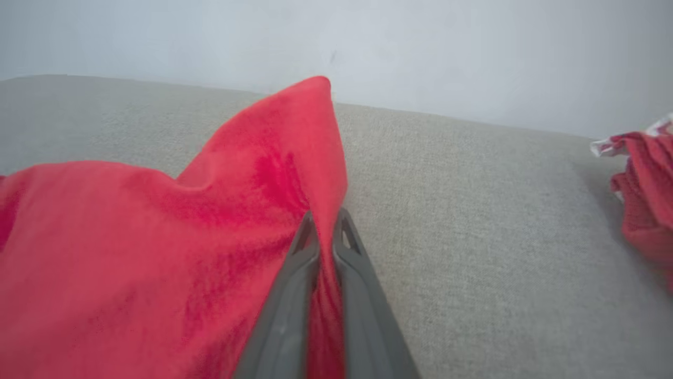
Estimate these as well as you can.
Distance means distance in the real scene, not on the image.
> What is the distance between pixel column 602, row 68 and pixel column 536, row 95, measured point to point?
about 80 mm
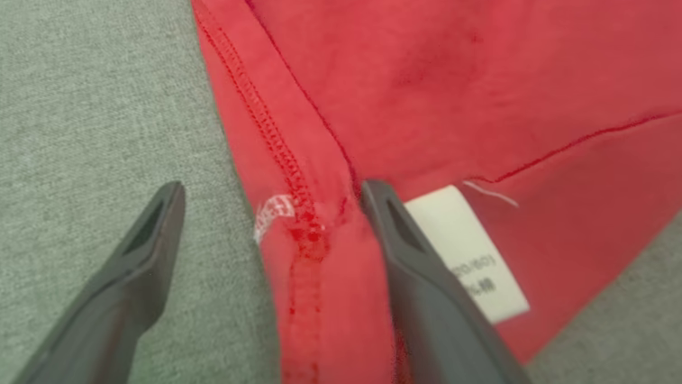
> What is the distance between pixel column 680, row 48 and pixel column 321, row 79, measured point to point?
about 140 mm
